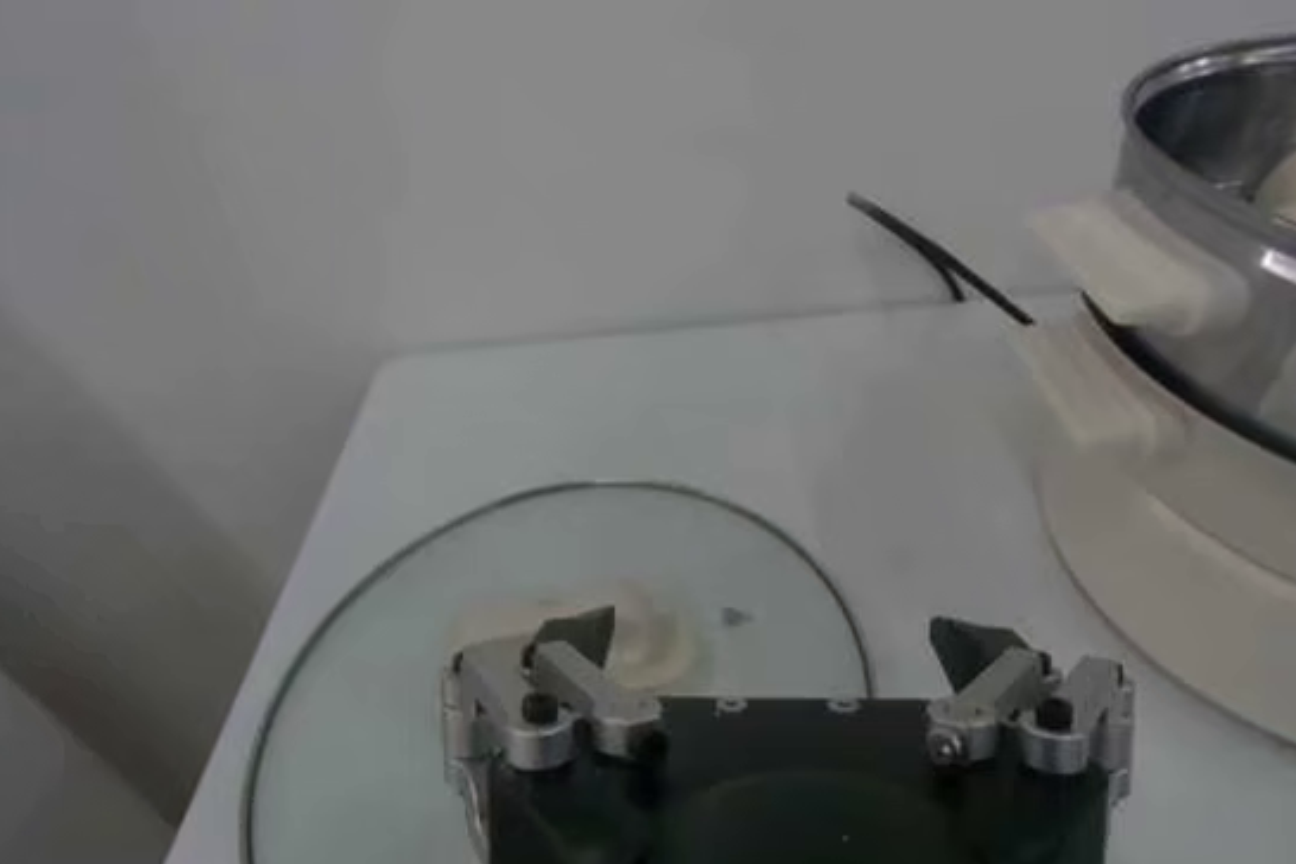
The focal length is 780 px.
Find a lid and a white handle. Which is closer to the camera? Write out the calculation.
Lid: pixel (352, 805), depth ≈ 33.0 cm
White handle: pixel (1152, 281), depth ≈ 26.9 cm
Comparison: 26.9 < 33.0
Closer: white handle
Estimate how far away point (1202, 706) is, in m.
0.355
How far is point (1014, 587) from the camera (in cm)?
41.0
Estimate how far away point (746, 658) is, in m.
0.376
